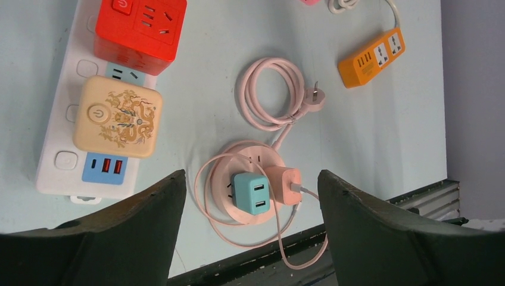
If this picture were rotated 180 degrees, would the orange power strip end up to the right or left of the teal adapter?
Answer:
Left.
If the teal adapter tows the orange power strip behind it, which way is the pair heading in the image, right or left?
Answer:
Left.
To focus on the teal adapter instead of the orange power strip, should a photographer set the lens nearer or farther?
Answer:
Nearer.
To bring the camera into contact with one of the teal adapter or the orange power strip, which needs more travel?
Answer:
The orange power strip.
